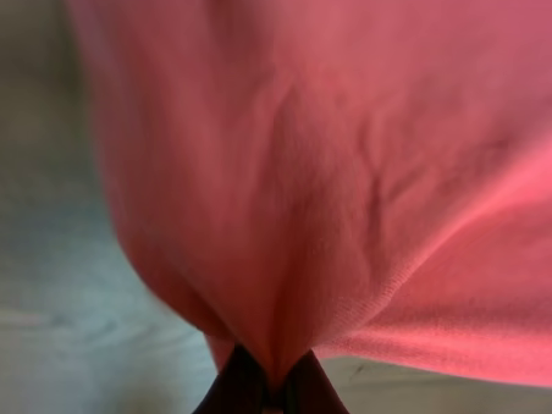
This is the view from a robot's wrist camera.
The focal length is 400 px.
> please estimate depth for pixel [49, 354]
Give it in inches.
12.0 in from the camera.
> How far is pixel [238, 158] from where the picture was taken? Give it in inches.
Estimated at 10.5 in.
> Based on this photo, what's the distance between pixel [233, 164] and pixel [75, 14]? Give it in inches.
Around 5.1 in.
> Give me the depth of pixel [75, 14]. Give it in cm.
Close to 23.2 cm.
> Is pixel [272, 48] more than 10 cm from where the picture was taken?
yes
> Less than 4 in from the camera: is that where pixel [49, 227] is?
no
